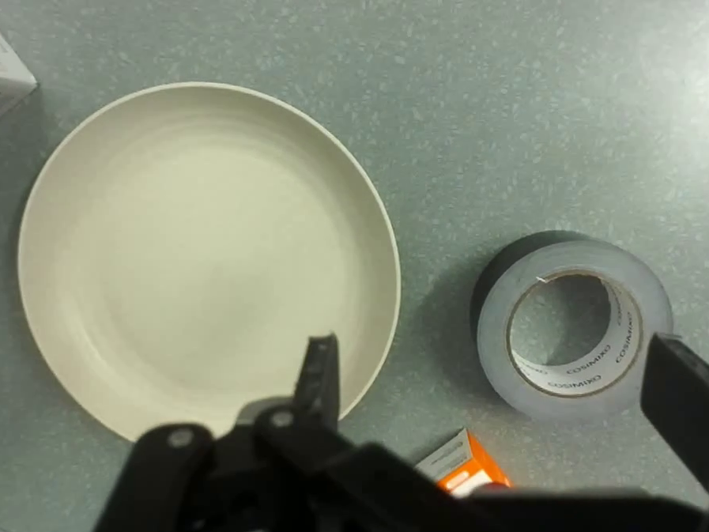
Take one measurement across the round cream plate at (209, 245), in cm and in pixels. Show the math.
Real size ≈ 25.0 cm
Edge pixels: (18, 284), (392, 230)
Apparent size = √((392 - 18)² + (284 - 230)²) = 378 px
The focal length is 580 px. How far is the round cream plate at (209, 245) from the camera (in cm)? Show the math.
Distance = focal length · real size / apparent size = 580 · 25.0 / 378 = 38.4 cm
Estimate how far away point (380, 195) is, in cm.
39.6
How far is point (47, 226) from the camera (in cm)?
38.6
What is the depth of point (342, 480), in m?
0.090
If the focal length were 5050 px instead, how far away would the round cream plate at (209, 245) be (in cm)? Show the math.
Distance = focal length · real size / apparent size = 5050 · 25.0 / 378 = 334.0 cm
